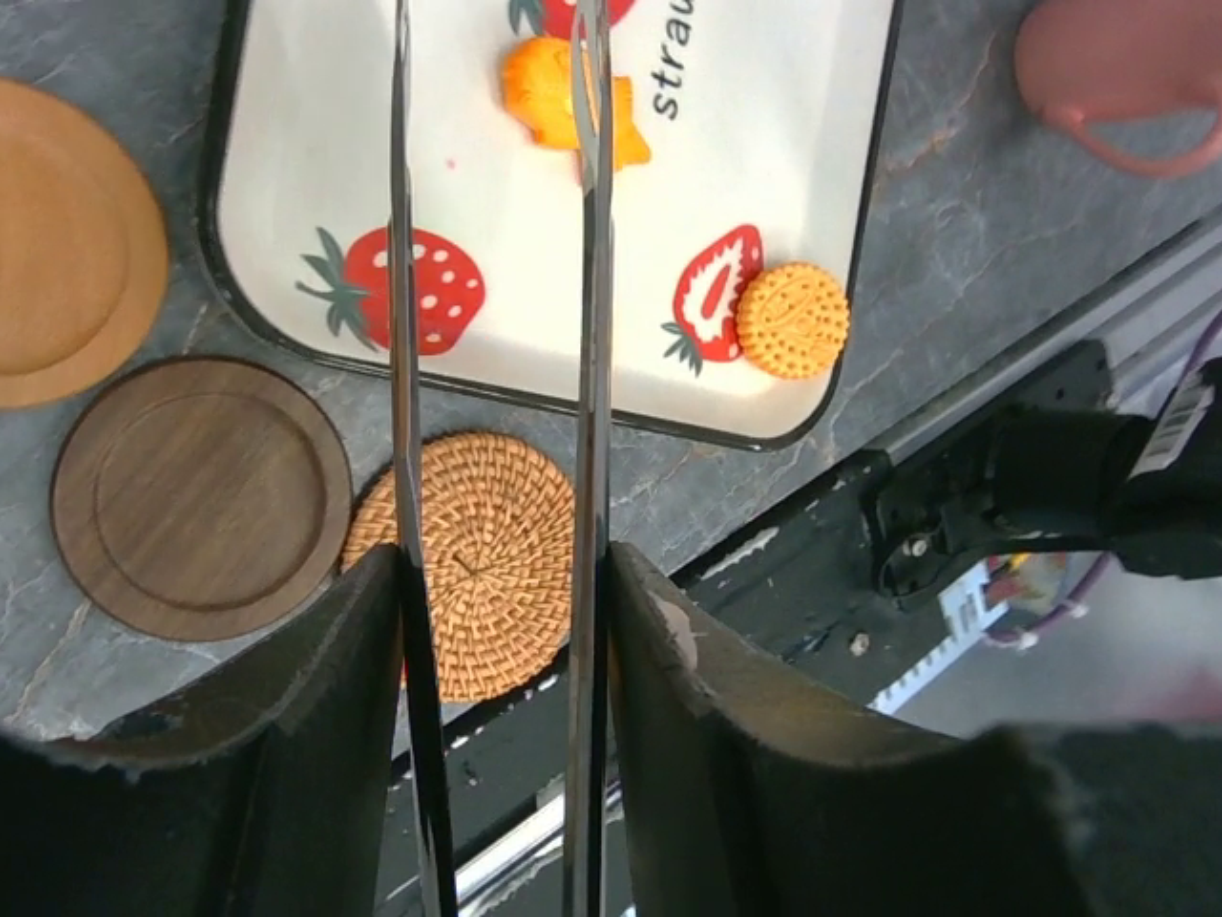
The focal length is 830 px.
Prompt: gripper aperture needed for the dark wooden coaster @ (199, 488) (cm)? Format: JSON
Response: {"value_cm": 8.7}

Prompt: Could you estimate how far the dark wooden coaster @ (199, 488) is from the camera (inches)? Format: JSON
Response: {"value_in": 10.0}

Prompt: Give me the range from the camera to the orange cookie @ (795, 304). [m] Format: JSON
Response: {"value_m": 0.339}

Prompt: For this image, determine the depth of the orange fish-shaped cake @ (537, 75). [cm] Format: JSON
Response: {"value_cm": 28.1}

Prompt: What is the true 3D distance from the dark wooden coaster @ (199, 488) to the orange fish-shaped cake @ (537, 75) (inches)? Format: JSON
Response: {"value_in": 7.0}

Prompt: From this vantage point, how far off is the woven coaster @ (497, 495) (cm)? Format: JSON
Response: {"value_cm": 30.0}

